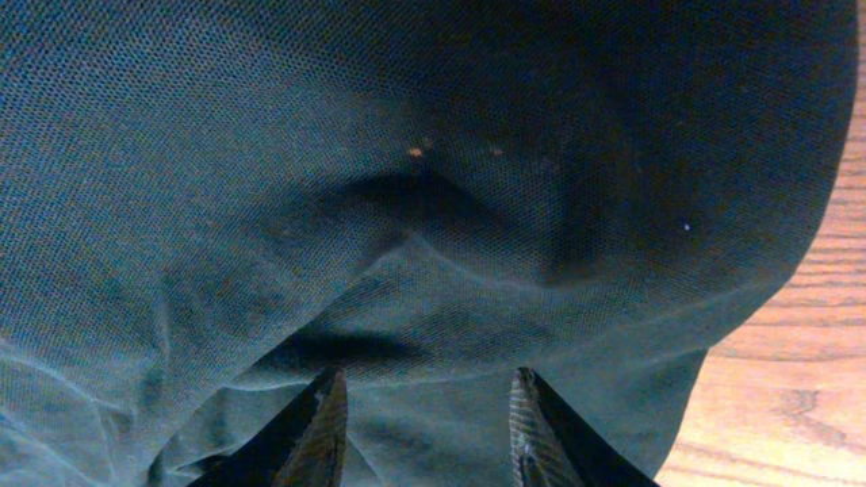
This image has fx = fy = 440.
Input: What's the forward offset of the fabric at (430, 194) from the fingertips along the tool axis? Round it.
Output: Still 0.04 m.
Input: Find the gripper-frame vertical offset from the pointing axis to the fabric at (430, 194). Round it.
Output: You'd move 0.03 m up.
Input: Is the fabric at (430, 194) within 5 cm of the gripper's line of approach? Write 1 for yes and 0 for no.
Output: 1
